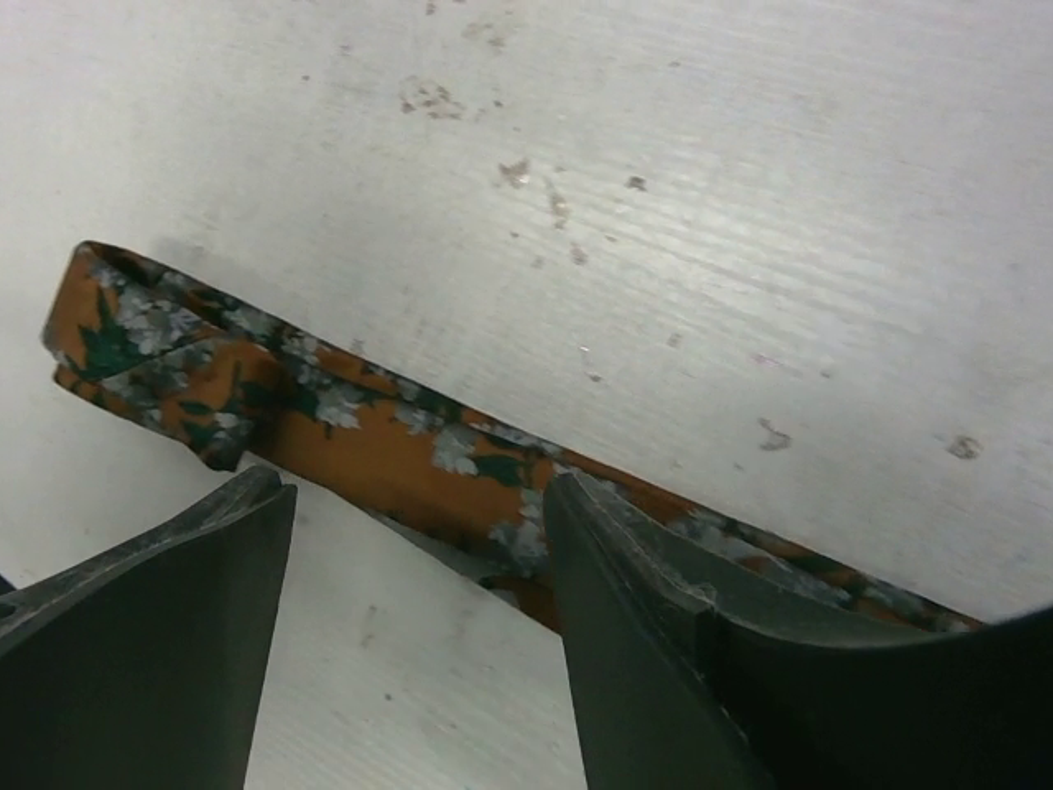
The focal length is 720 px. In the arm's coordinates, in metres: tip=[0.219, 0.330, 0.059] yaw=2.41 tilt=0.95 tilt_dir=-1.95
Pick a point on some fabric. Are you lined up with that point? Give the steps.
Fabric: pixel (190, 362)
Where the gripper would land if lowered vertically: (483, 464)
Offset right in the picture ≈ -0.076 m
Offset up in the picture ≈ 0.027 m
Picture right, in the arm's axes = (cos(yaw), sin(yaw)) = (cos(2.41), sin(2.41)) = (-0.744, 0.668)
Picture up, in the arm's axes = (-sin(yaw), cos(yaw)) = (-0.668, -0.744)
Move = offset right · picture right + offset up · picture up = -0.076 · (-0.744, 0.668) + 0.027 · (-0.668, -0.744) = (0.039, -0.071) m
Target = tip + move = (0.219, 0.330) + (0.039, -0.071) = (0.258, 0.259) m
Length of the move = √(0.039² + (-0.071)²) = 0.081 m
Lined up (within 0.02 m)? 0.081 ≥ 0.02, so no
